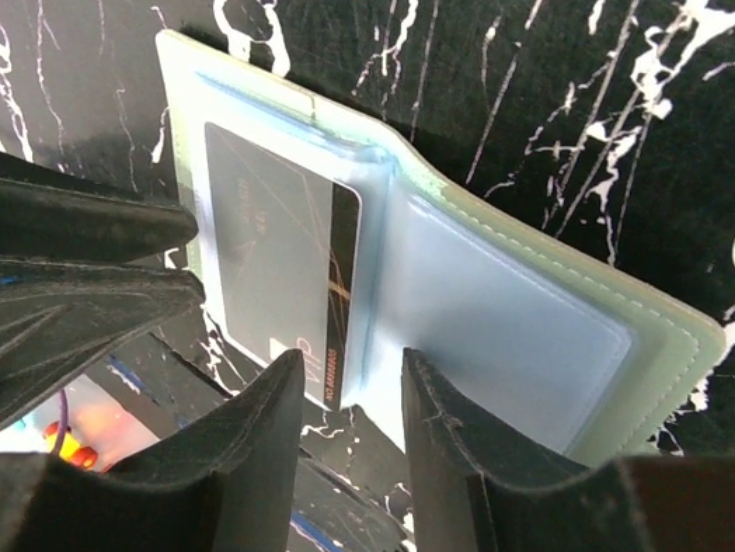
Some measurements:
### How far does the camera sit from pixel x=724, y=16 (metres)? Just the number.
0.083

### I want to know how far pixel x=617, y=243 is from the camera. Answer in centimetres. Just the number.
11.0

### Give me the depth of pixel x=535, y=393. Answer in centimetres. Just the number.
12.4

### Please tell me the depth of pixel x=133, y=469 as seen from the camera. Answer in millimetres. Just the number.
69

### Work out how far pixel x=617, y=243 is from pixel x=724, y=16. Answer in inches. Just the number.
1.7

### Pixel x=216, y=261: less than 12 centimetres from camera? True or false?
false

